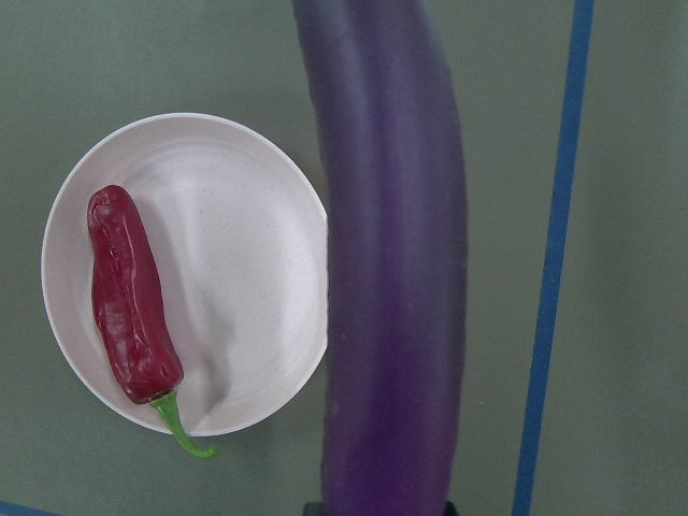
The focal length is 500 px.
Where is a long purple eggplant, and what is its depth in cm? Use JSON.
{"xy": [373, 54], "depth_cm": 8.6}
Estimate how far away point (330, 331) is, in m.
0.10
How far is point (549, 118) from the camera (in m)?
0.29
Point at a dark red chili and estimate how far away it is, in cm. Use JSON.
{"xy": [127, 292], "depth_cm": 32.4}
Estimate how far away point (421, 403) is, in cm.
9.7
